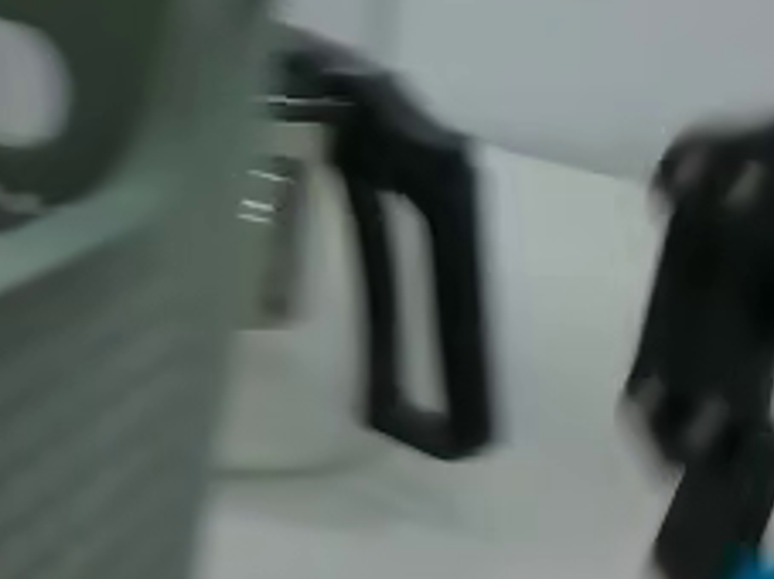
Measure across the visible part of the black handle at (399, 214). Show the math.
True size ≈ 11.3 cm
Opposite edges: (363, 58), (457, 456)
Size in the image = √((457 − 363)² + (456 − 58)²) = 409 px
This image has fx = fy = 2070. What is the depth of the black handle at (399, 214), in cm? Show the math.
Distance = focal length × true size ÷ size in the image = 2070 × 11.3 ÷ 409 = 57.2 cm
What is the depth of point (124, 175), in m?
0.32
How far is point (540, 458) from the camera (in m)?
0.64
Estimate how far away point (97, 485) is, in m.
0.33
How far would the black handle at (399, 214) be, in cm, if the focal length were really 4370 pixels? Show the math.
Distance = focal length × true size ÷ size in the image = 4370 × 11.3 ÷ 409 = 120.7 cm
